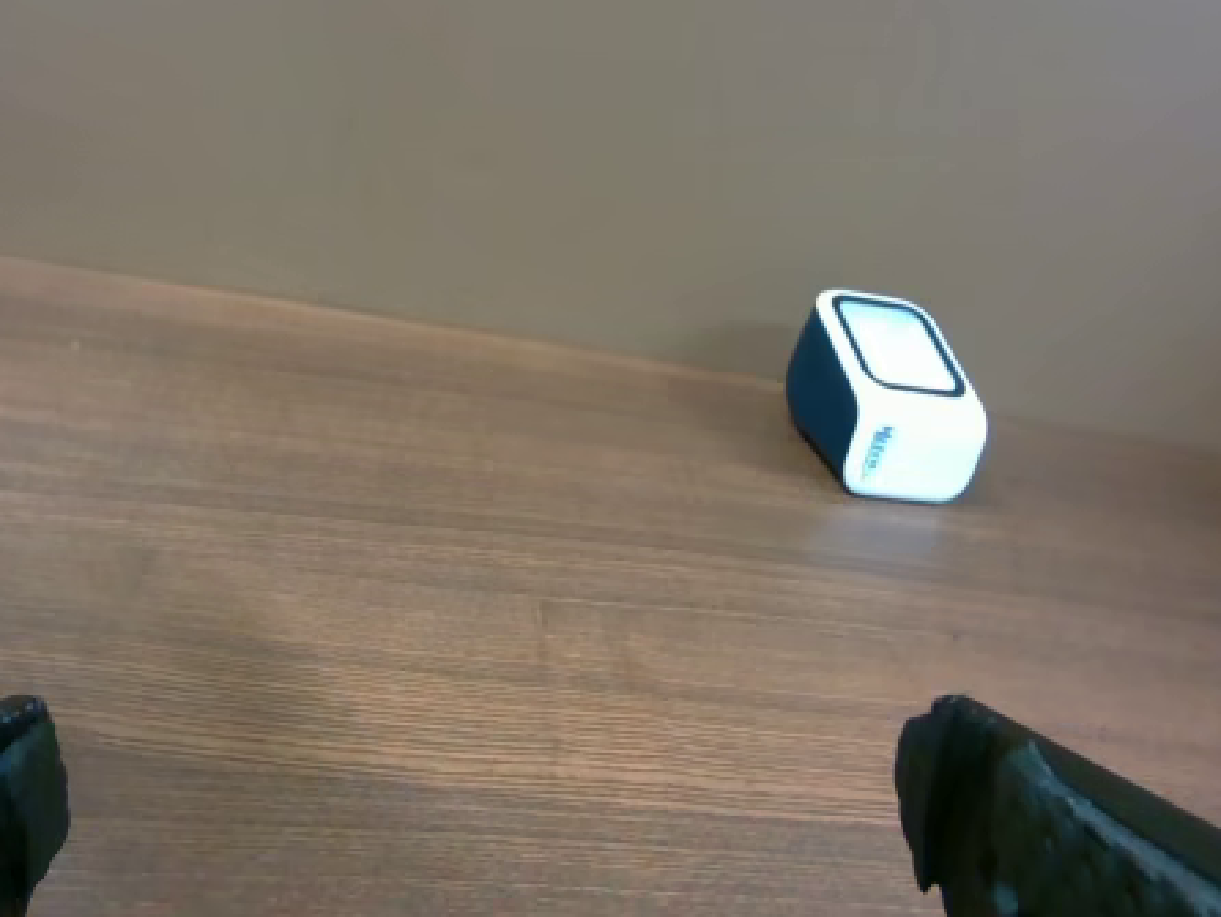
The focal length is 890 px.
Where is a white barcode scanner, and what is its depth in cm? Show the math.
Position in the image: (880, 390)
Opposite edges: (786, 381), (983, 414)
Size in the image = √((983 − 786)² + (414 − 381)²) = 200 px
Physical size ≈ 11.8 cm
Depth = focal length × physical size ÷ size in the image = 890 × 11.8 ÷ 200 = 52.5 cm
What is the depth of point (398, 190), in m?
0.584
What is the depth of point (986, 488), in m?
0.577
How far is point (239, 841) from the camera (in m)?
0.268
